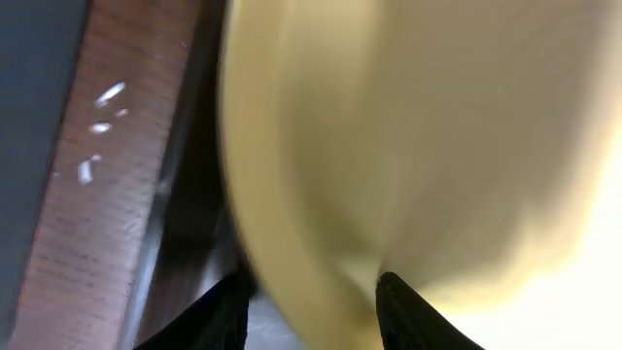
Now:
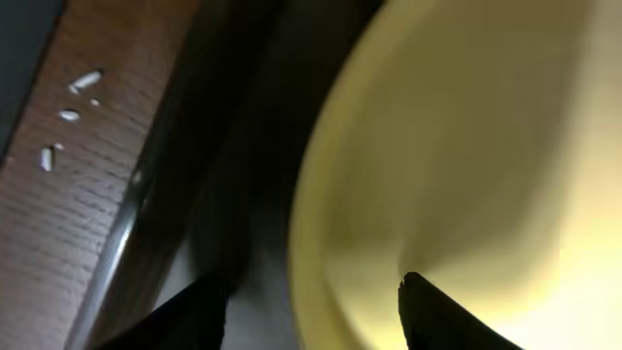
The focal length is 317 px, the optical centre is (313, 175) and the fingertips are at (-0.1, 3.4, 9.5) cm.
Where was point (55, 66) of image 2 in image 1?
[84, 81]
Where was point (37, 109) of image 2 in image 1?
[73, 125]
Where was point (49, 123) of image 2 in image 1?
[85, 137]
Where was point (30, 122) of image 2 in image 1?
[68, 139]
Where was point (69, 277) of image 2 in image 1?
[116, 281]
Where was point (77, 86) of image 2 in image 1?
[105, 97]
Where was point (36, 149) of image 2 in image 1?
[76, 162]
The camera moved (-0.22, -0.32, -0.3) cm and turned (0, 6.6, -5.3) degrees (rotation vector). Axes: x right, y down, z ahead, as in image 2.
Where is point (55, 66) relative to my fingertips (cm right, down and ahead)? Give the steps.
In image 1: (84, 81)
Lens distortion: small
Corrected for the turn = (84, 81) rotated by (0, -6.6, 5.3) degrees = (34, 47)
Disparity in x = 34 - 55 = -21 px
Pixels from centre = 34 - 313 = -279 px
Depth = (focal length * move right - pixels from centre * move ahead) / disparity = (317 * (-0.22) - (-279) * (-0.3)) / (-21) = (-69.74 - 83.7) / (-21) = -153.44 / (-21) = 7.3 cm
Right of the camera = (x - centre x) * depth / focal length = (55 - 313) * 7.3 / 317 = -5.9 cm
Down from the camera = (y - centre y) * depth / focal length = (66 - 175) * 7.3 / 317 = -2.5 cm
From the fingertips = (right, down, depth) - fingertips = (-5.9, -2.5, 7.3) - (-0.1, 3.4, 9.5) = (-5.8, -5.9, -2.2) cm
Between the fingers? no
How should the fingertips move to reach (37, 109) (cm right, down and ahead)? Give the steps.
In image 1: (73, 125)
Lens distortion: small
Corrected for the turn = (73, 125) rotated by (0, -6.6, 5.3) degrees = (16, 94)
Disparity in x = 16 - 37 = -21 px
Pixels from centre = 16 - 313 = -297 px
Depth = (focal length * move right - pixels from centre * move ahead) / disparity = (317 * (-0.22) - (-297) * (-0.3)) / (-21) = (-69.74 - 89.1) / (-21) = -158.84 / (-21) = 7.6 cm
Right of the camera = (x - centre x) * depth / focal length = (37 - 313) * 7.6 / 317 = -6.6 cm
Down from the camera = (y - centre y) * depth / focal length = (109 - 175) * 7.6 / 317 = -1.6 cm
From the fingertips = (right, down, depth) - fingertips = (-6.6, -1.6, 7.6) - (-0.1, 3.4, 9.5) = (-6.5, -5.0, -1.9) cm
Between the fingers? no
